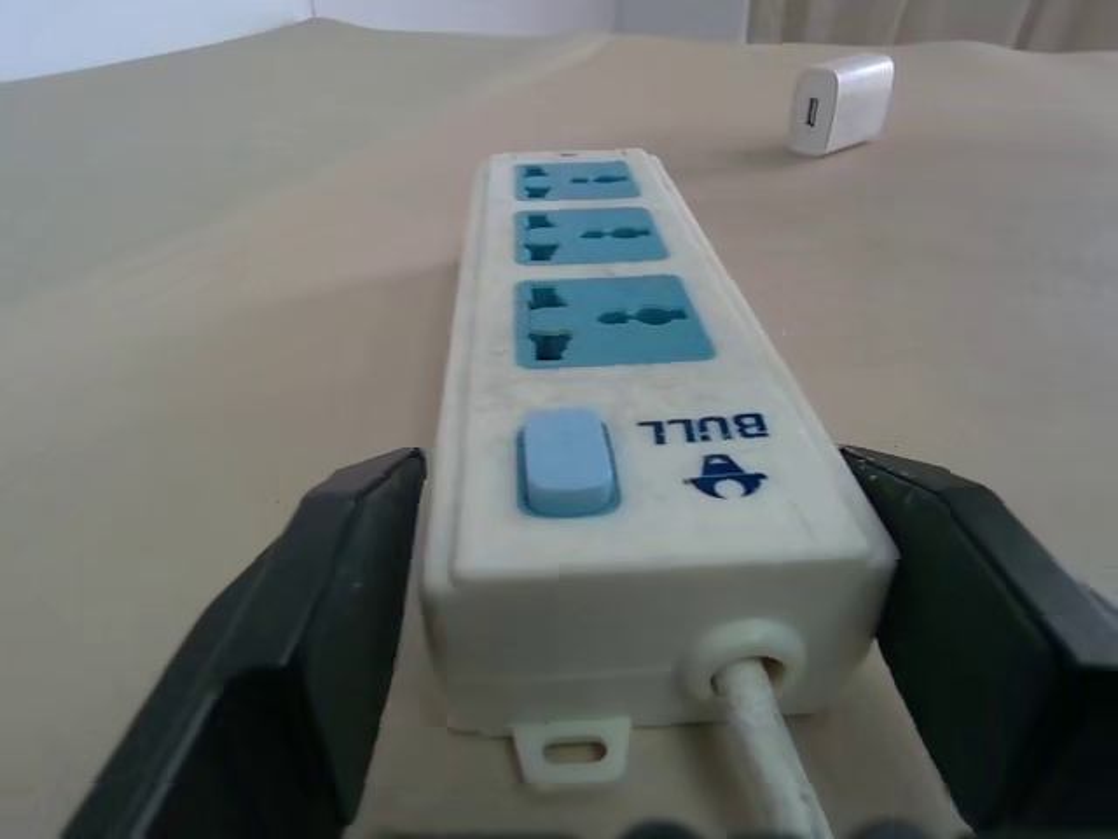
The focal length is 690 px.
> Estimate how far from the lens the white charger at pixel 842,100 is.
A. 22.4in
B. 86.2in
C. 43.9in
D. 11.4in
D
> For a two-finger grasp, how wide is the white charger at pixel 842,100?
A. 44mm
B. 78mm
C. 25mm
A
